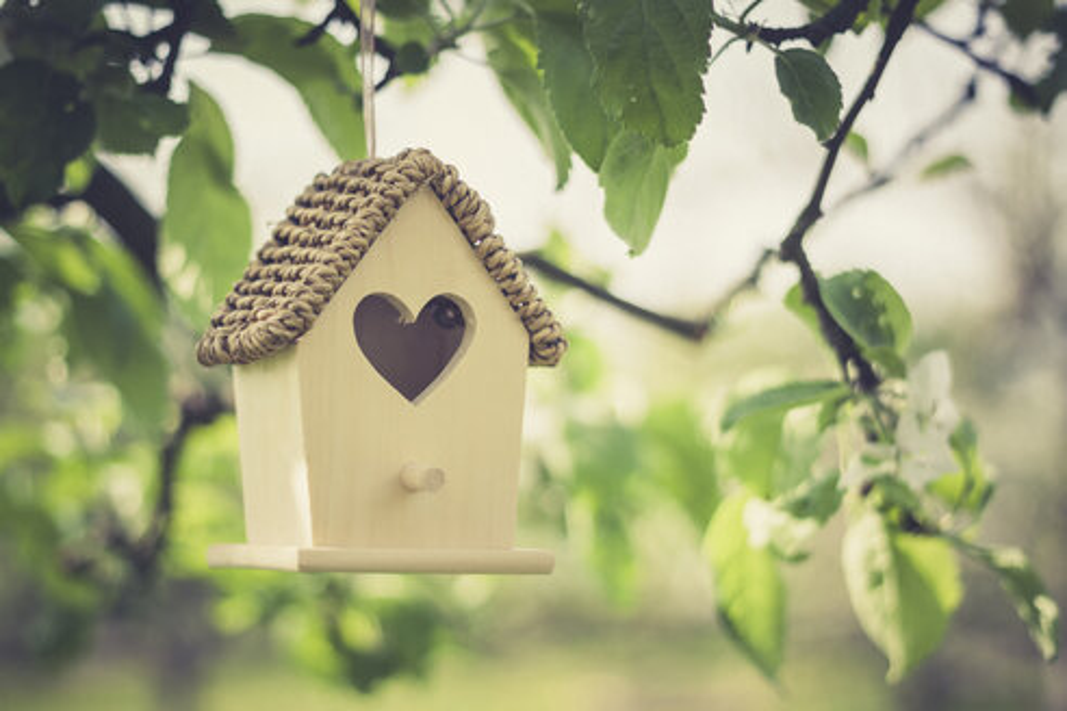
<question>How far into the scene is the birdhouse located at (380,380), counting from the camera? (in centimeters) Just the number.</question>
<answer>69.4</answer>
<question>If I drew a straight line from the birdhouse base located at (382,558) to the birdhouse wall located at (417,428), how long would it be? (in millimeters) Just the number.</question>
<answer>65</answer>
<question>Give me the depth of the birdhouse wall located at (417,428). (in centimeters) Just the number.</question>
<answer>70.1</answer>
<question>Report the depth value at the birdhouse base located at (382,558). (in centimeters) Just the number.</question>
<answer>65.6</answer>
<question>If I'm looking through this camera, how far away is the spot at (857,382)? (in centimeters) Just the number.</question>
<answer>73.6</answer>
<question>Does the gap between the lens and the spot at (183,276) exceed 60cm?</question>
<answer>Yep.</answer>
